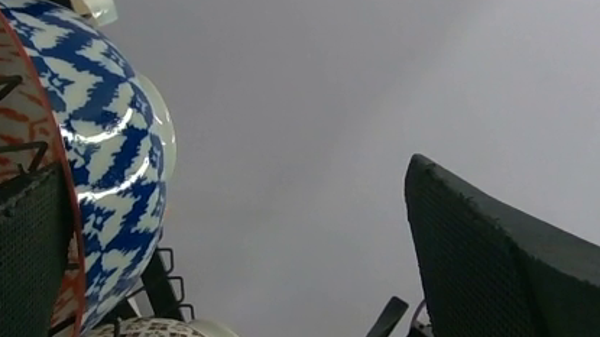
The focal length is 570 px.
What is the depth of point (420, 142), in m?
0.947
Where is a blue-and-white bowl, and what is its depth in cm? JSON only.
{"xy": [103, 109], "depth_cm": 14.7}
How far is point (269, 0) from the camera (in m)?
0.831
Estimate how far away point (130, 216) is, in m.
0.152
